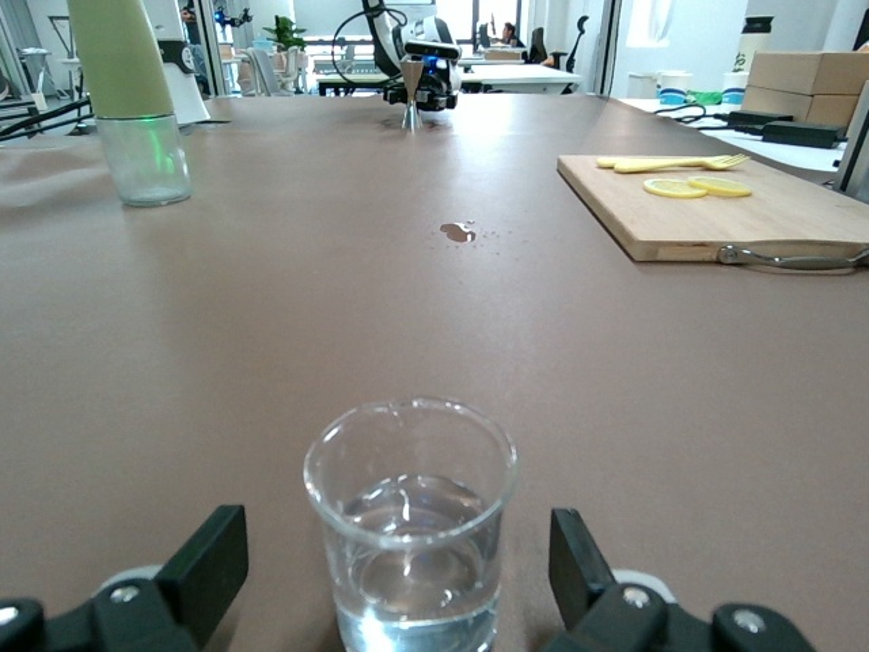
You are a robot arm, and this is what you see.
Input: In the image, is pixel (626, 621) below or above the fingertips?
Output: below
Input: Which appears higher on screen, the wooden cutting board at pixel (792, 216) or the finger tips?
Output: the wooden cutting board at pixel (792, 216)
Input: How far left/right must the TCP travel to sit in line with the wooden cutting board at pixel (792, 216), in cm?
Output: right: 30.6 centimeters
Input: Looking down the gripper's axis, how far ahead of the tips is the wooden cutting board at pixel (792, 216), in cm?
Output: 27.9 centimeters
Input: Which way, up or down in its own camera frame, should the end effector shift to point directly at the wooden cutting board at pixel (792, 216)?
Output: up
